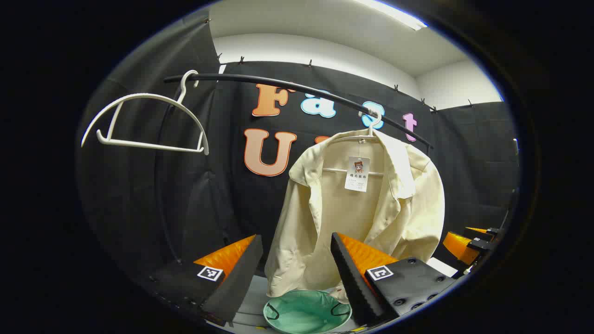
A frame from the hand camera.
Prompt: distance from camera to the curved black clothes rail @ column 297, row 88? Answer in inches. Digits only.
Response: 10

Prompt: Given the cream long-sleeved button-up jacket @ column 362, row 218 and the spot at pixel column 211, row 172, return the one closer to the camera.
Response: cream long-sleeved button-up jacket @ column 362, row 218

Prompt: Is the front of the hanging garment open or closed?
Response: Open

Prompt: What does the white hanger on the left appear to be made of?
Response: The white hanger appears to be made of plastic.

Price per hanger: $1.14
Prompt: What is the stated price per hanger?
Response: The stated price is $1.14 per hanger.

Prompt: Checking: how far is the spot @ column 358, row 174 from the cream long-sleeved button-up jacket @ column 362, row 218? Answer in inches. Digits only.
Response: 5

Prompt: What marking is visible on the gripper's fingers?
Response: Each finger bears a small square black-and-white marker.

